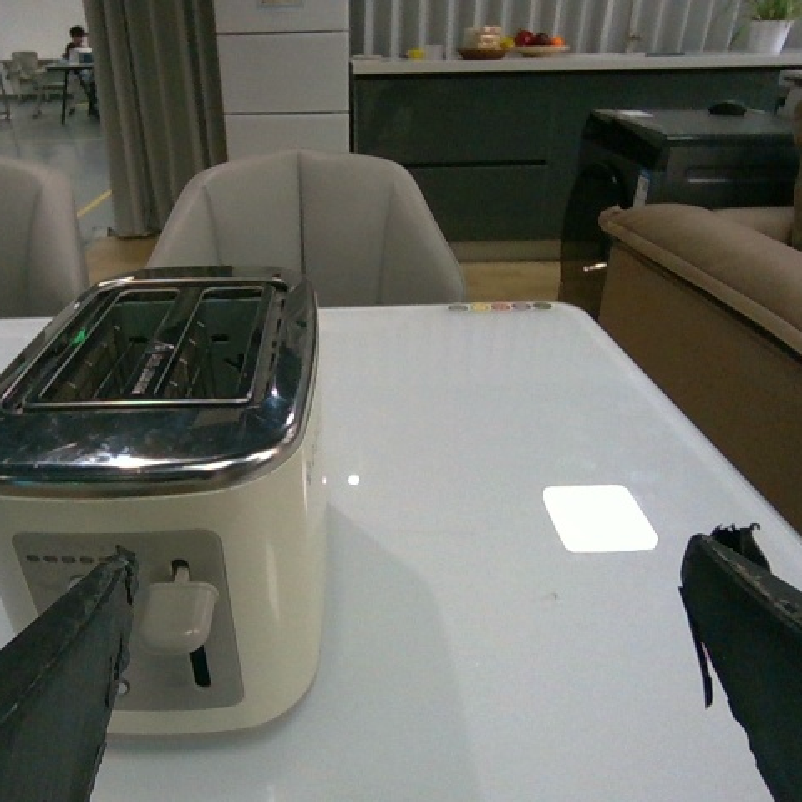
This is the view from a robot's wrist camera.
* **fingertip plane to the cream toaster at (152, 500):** 12.3 centimetres
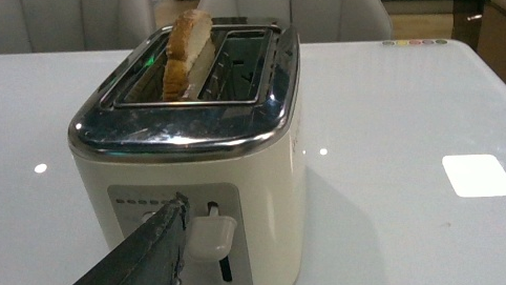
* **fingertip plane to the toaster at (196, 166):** 12.3 centimetres
